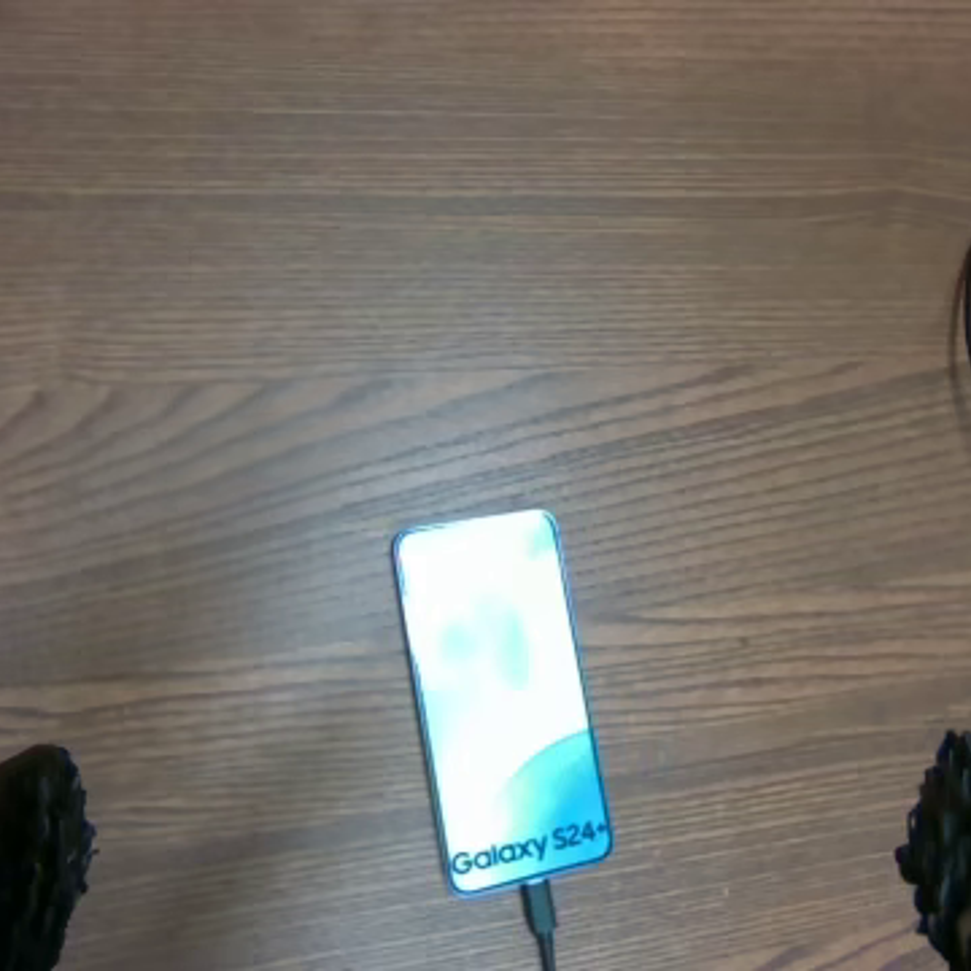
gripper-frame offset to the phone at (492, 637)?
left 1.0 centimetres, down 15.9 centimetres, forward 24.9 centimetres
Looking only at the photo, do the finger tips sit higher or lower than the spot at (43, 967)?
higher
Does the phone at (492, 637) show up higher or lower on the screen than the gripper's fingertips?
higher
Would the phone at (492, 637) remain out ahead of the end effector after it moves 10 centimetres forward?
yes
